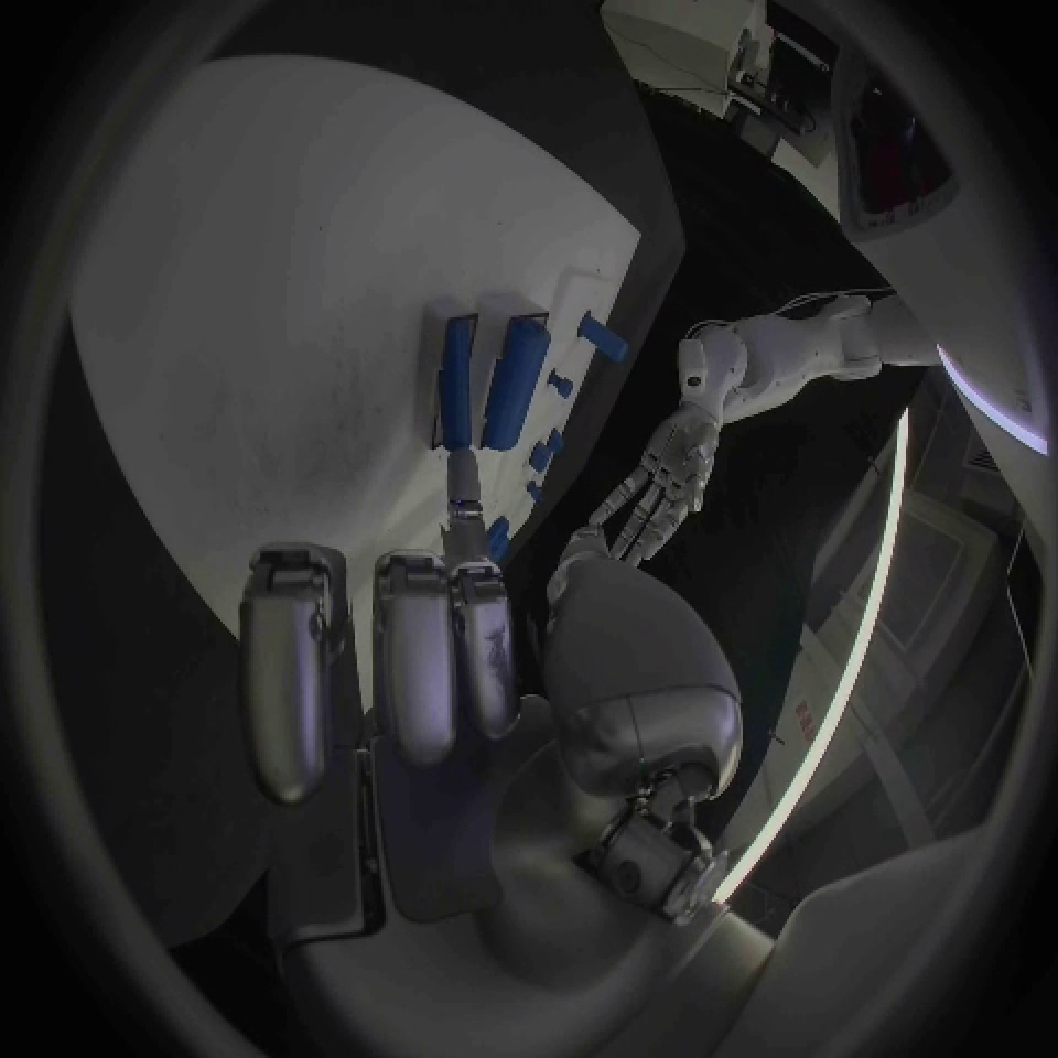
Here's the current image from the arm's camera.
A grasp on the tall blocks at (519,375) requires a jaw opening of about 2.3 centimeters.
